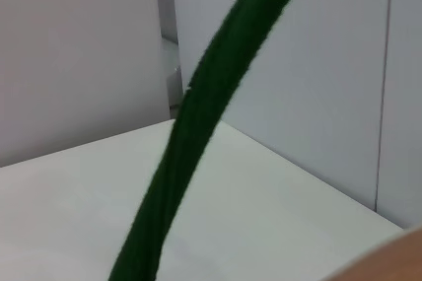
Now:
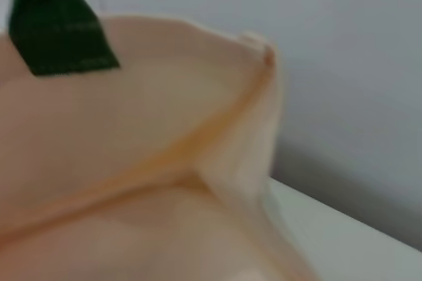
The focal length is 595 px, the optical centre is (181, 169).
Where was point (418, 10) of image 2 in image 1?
out of view
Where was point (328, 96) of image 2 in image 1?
out of view
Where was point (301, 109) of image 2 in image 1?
out of view
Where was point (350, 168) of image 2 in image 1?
out of view
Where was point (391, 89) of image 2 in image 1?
out of view
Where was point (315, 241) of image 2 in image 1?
out of view
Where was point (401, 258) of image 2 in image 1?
out of view
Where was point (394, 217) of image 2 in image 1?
out of view
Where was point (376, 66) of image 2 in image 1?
out of view
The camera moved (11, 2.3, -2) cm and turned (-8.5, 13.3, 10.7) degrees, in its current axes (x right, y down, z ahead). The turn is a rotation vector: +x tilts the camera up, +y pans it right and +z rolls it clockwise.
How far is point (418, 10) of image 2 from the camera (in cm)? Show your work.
Same point in image 1: out of view, so can't triangulate
Depth by eye ~ 35.1 cm
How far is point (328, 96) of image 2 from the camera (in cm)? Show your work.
Same point in image 1: out of view, so can't triangulate
Depth by eye ~ 42.6 cm
